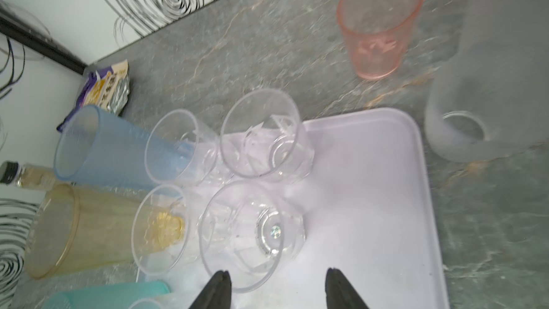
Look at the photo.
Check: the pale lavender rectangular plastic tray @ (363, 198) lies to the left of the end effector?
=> No.
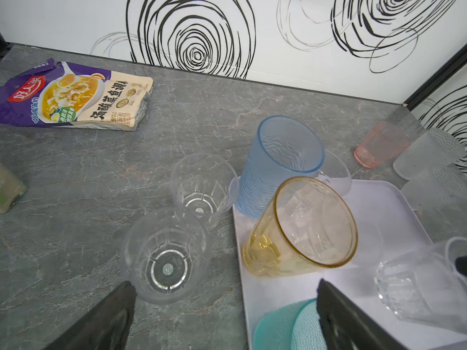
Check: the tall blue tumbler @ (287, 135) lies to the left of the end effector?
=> No.
